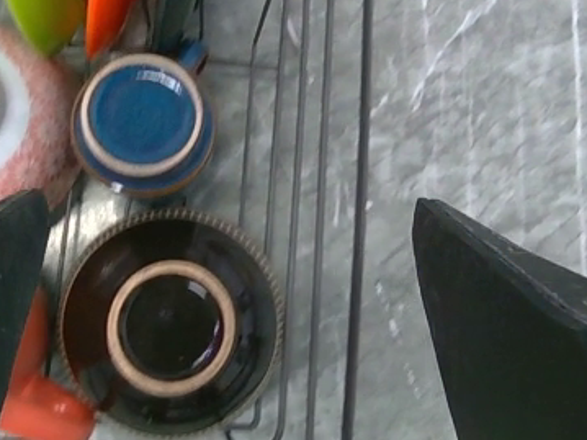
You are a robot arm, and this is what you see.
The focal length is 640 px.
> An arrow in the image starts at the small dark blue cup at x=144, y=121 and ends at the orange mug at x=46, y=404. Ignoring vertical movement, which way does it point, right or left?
left
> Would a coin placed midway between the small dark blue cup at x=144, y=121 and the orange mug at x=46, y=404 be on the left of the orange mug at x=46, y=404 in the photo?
no
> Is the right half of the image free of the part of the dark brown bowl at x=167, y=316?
yes
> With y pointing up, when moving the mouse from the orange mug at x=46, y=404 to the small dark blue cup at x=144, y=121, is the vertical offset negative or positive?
positive
